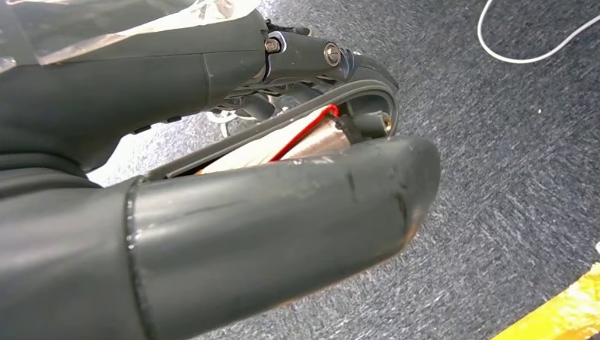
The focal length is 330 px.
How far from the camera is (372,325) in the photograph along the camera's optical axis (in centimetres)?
65.1

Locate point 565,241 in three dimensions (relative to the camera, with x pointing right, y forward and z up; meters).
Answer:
(0.446, 0.529, -0.121)

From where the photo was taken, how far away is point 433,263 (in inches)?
25.08

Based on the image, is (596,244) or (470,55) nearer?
(596,244)

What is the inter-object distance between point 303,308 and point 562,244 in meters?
0.526

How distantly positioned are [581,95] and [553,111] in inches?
2.14

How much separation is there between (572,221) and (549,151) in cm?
14.1

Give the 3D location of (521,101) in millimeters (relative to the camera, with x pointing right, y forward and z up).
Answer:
(467, 669, 143)

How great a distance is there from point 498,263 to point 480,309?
0.291 ft

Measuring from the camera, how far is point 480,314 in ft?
1.814

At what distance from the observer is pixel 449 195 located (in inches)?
26.59

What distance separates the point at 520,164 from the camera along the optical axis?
62.2 cm

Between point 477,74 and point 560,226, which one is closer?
point 560,226

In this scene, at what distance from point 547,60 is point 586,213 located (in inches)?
13.27

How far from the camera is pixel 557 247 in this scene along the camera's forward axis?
532 millimetres

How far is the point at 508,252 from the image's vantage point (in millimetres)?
570

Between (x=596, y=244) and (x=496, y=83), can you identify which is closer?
(x=596, y=244)

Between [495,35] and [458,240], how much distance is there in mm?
490

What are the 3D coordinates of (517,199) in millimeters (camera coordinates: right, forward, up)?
(411, 598, -56)

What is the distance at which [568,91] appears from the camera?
62.6cm

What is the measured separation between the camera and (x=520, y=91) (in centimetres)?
67.9
